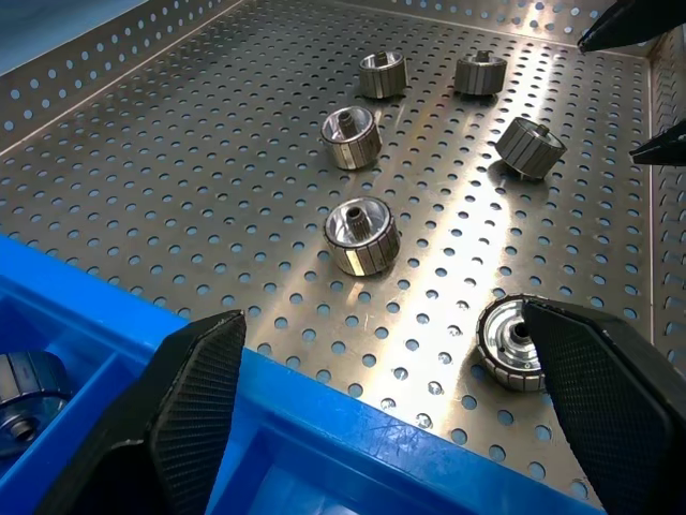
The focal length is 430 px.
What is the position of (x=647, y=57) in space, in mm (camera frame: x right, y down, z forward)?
(273, -183, 372)

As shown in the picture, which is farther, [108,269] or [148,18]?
[148,18]

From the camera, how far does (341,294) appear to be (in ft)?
0.716

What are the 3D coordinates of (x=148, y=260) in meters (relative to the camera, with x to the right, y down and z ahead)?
(-0.107, 0.000, 0.232)

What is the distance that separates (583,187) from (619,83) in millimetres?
149

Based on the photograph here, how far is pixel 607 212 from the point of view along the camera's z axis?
10.10 inches

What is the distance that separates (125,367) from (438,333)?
135 millimetres

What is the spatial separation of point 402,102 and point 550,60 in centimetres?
15.5

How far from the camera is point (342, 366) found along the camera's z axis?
0.193 m

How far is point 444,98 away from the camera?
0.331m

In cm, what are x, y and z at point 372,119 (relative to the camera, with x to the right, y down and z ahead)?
(1.9, -9.2, 27.3)

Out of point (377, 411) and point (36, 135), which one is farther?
point (36, 135)

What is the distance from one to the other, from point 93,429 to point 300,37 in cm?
40.7

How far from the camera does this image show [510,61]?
1.207ft

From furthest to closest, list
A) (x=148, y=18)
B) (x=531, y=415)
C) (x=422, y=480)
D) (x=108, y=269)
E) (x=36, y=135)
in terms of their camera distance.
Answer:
(x=148, y=18), (x=36, y=135), (x=108, y=269), (x=531, y=415), (x=422, y=480)

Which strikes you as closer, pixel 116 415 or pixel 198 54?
pixel 116 415

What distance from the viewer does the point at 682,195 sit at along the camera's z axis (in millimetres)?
254

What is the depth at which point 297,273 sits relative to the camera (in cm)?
22.7

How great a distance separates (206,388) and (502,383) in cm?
14.5

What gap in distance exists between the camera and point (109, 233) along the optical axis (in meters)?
0.245

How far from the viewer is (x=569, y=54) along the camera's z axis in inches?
14.84

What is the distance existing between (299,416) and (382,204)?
0.145 metres

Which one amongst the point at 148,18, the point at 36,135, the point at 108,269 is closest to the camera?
the point at 108,269
